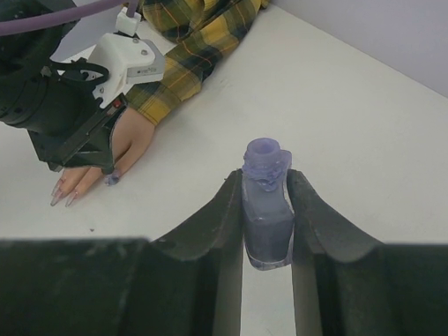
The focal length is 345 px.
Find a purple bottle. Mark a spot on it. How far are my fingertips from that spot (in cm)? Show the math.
Where the fingertips would meet: pixel (268, 180), depth ≈ 14.9 cm
Purple bottle: pixel (268, 228), depth ≈ 11.3 cm
Forward = object depth - fingertip depth = 11.3 - 14.9 = -3.6 cm
Right of the fingertips ≈ 0.0 cm
Down from the fingertips ≈ 1.1 cm
Distance = √(forward² + right² + down²) = √((-3.6)² + 0.0² + 1.1²) = 3.8 cm
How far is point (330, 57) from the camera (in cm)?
61.3
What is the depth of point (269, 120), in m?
0.530
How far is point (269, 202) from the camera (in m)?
0.116
